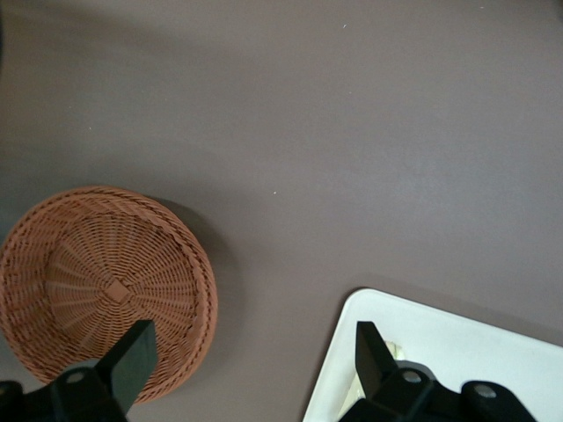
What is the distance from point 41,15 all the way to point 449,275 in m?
0.649

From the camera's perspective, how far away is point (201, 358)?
439mm

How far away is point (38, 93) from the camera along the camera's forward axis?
46.0cm

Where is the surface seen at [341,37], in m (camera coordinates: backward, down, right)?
(-0.439, -0.231, 0.075)

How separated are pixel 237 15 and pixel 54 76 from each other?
0.850 feet

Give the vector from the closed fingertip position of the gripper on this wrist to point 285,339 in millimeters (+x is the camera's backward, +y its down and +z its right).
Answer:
(-326, 126, 14)

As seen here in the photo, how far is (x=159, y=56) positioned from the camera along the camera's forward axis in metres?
0.449

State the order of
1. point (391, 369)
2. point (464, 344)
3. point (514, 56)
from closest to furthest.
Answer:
point (391, 369) < point (514, 56) < point (464, 344)

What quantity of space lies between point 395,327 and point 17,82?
0.618 meters

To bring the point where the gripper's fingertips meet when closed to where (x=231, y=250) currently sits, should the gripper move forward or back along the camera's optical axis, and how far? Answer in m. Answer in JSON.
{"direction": "forward", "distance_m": 0.313}

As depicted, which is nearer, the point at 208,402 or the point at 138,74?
the point at 138,74

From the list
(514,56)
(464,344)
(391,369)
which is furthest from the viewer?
(464,344)

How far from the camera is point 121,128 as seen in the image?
0.462m

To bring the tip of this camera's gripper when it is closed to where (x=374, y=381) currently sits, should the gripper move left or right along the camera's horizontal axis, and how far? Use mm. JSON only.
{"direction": "right", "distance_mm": 43}

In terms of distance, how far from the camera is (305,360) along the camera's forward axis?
19.39 inches

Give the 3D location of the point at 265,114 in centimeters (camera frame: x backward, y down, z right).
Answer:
(-45.4, -13.4, -2.5)

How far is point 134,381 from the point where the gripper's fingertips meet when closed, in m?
0.058

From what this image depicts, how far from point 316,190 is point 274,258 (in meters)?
0.110

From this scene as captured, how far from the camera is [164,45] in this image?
0.447 meters

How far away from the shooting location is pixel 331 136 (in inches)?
17.89

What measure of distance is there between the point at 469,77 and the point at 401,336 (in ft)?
1.181

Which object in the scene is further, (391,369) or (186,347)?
(186,347)

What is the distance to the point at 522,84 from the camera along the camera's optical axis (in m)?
0.439

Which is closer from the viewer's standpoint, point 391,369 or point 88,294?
point 391,369

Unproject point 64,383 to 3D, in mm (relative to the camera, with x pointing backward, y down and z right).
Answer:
(-100, 50, -65)

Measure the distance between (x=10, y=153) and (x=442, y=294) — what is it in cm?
63.1

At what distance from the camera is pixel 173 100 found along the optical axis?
0.455 m
